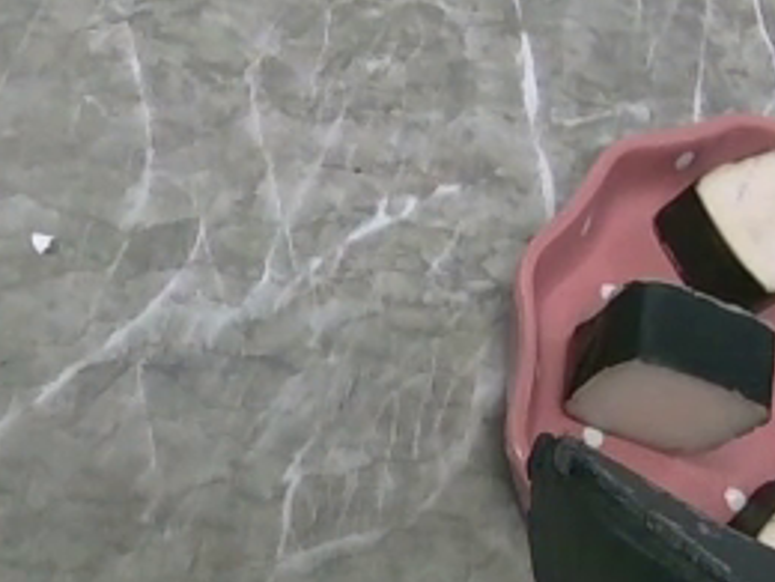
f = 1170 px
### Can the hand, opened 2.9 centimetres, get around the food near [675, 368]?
no

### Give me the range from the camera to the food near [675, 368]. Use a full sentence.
The food near [675, 368] has a depth from the camera of 27.9 centimetres.

